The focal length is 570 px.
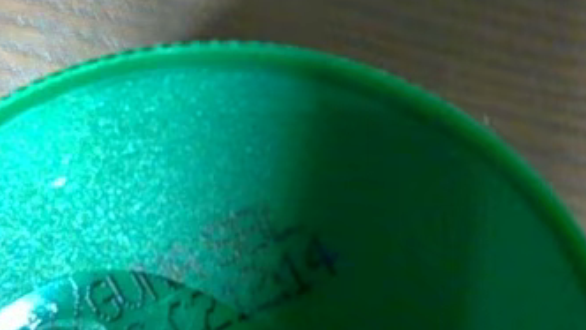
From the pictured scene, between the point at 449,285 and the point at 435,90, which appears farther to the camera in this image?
the point at 435,90

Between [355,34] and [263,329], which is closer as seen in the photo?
[263,329]

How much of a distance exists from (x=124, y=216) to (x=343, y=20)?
7.6 cm

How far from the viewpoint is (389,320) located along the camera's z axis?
0.221ft

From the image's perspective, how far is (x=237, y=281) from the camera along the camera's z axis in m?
0.067

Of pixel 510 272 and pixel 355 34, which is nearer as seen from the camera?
pixel 510 272

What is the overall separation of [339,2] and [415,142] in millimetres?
65

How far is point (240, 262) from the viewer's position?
67 mm

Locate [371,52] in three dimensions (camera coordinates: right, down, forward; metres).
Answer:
(0.016, -0.024, 0.127)

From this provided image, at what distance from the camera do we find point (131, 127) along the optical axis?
6.6 centimetres

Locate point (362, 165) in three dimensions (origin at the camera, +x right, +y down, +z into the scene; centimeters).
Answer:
(0.8, 0.0, 6.8)

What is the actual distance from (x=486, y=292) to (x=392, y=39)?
0.235ft

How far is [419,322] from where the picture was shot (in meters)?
0.068

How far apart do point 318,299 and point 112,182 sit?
28 millimetres

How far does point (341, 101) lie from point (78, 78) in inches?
1.23

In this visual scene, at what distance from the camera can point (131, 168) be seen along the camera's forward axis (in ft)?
0.217

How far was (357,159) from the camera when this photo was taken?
68 mm

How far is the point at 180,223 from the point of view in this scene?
0.218 feet

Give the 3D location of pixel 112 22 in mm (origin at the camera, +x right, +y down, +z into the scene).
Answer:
(-39, -31, 120)

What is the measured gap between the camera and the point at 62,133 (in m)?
0.066
